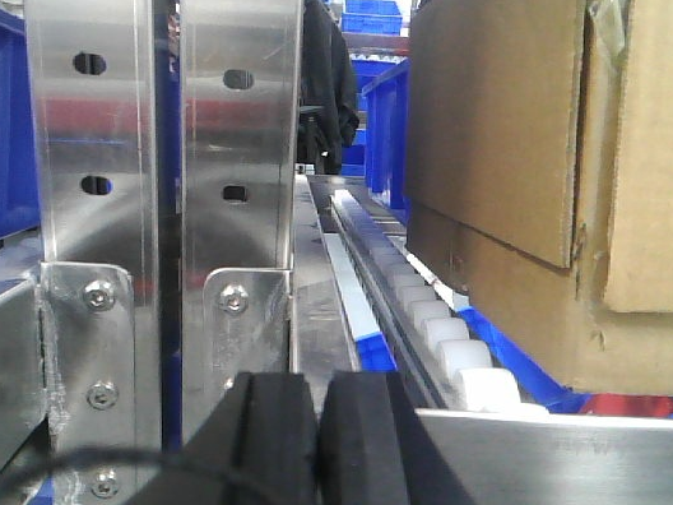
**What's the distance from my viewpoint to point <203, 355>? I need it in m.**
It's about 0.292 m away.

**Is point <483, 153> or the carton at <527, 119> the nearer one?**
Closer: the carton at <527, 119>

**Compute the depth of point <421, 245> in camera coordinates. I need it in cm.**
I'd estimate 53.1 cm.

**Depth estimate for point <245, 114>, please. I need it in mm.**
The camera is 264 mm from point <245, 114>.

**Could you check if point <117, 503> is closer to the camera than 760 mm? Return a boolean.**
true

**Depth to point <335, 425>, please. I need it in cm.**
9.7 cm, roughly.

